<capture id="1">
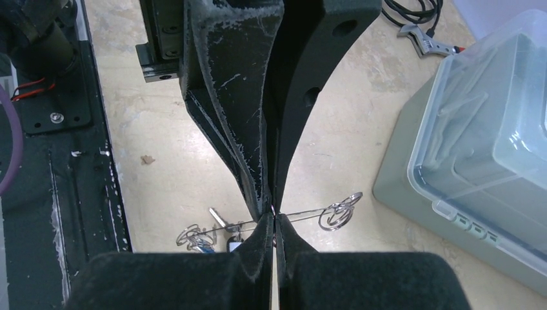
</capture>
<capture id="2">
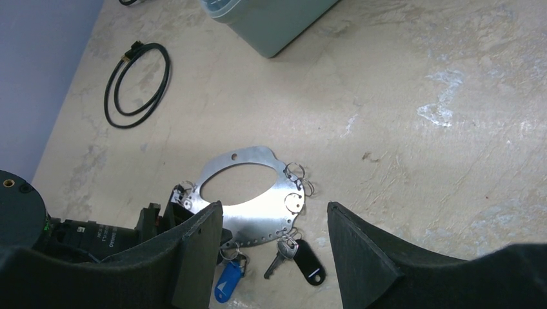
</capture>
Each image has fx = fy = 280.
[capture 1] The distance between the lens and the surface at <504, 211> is 28 cm.
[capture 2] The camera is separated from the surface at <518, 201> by 22 cm.
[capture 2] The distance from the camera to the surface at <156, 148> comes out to 44 cm.
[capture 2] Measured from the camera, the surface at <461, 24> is 28 cm away.
